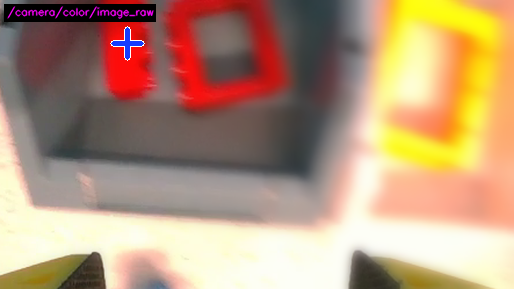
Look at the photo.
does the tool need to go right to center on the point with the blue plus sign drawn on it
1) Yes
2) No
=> 2
